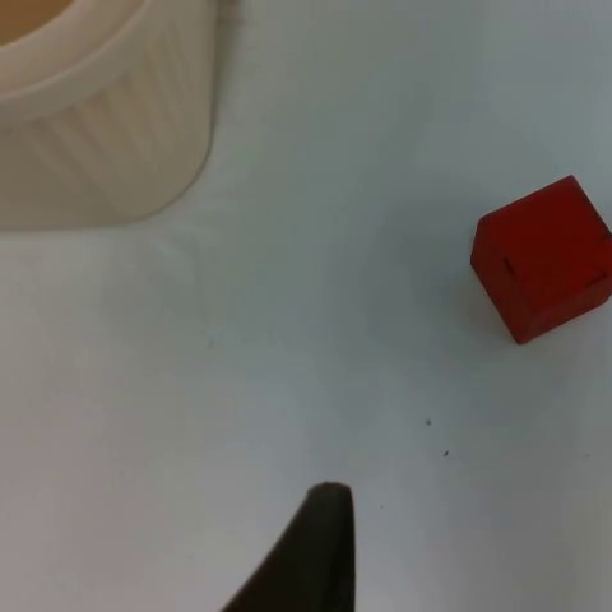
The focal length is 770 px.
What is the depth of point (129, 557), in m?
0.351
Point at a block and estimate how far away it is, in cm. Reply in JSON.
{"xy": [550, 259], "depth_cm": 33.7}
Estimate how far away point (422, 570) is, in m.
0.348
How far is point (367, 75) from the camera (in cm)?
43.0
